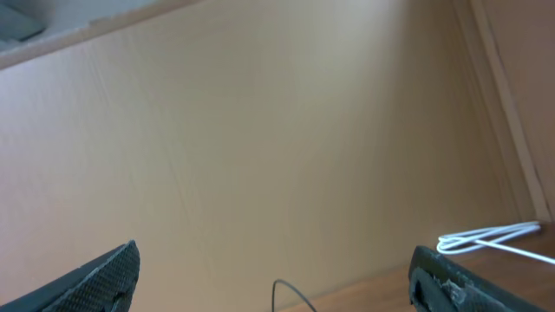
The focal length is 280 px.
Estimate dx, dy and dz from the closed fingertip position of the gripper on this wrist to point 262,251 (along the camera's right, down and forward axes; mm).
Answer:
(-29, 192, 567)

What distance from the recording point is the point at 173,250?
659mm

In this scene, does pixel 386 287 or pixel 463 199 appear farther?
pixel 463 199

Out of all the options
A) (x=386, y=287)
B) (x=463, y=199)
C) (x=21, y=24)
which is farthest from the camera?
(x=21, y=24)

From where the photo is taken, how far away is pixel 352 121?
0.649m

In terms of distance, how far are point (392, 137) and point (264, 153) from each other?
300mm

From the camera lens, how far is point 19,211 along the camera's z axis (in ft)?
2.141

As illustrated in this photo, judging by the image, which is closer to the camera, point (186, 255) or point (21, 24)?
point (186, 255)

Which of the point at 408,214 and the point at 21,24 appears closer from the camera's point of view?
the point at 408,214

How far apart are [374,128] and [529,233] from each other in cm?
40.4

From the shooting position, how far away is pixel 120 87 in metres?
0.641

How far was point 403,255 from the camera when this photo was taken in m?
0.665

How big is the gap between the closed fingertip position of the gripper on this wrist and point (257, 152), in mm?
558

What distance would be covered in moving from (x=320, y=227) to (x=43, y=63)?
0.742 metres

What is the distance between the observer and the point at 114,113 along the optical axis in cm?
64.3

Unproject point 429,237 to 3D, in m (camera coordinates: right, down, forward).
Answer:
(0.368, 0.196, 0.664)

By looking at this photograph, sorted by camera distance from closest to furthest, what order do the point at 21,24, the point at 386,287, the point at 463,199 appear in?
1. the point at 386,287
2. the point at 463,199
3. the point at 21,24

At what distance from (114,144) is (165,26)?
0.965 ft

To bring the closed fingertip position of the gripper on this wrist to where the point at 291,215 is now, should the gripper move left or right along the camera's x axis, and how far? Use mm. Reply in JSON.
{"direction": "right", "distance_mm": 40}

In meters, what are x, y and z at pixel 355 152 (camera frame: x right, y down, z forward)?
(0.186, -0.008, 0.652)

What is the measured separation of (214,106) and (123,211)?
0.325 metres

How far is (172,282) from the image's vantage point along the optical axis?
0.663m

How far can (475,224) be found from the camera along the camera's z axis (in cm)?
66.3

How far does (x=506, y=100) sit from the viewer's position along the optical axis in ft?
2.041

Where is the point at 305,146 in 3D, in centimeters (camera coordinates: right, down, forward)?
(7.1, -2.2, 65.0)

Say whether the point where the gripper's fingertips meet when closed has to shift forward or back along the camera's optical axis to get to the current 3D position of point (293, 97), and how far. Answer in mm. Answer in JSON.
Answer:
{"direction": "forward", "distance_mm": 550}

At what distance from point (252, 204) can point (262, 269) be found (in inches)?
6.20
